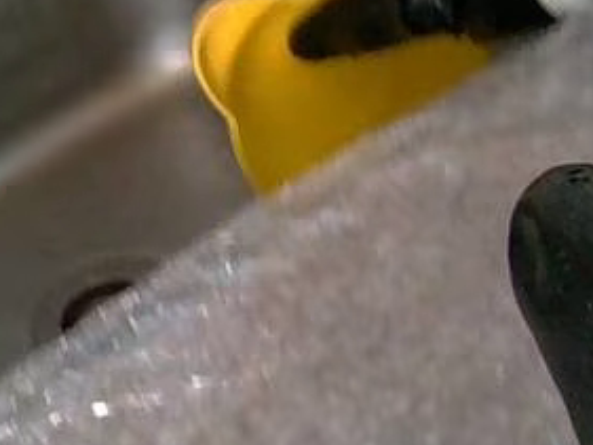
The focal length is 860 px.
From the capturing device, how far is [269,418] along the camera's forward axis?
0.578 ft

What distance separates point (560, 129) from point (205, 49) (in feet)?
0.49

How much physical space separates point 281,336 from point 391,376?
0.084ft

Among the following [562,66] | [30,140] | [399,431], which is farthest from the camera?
[30,140]

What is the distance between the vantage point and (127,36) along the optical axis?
0.55 meters

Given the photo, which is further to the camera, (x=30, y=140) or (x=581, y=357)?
(x=30, y=140)

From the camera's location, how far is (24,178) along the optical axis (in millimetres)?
527

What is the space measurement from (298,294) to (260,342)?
0.052 feet

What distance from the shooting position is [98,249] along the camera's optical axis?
476 millimetres

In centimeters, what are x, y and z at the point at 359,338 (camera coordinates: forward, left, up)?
(18.9, -1.3, -2.5)

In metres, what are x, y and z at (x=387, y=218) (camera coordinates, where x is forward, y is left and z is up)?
(0.215, -0.022, 0.001)

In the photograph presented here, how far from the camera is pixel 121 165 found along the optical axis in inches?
20.90

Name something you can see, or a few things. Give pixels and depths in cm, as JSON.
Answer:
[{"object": "yellow bowl", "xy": [321, 79], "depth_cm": 31.3}]

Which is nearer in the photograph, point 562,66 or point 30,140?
point 562,66

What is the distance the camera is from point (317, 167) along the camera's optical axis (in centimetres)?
23.2

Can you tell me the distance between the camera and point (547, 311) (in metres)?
0.10

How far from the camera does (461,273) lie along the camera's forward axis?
7.82 inches
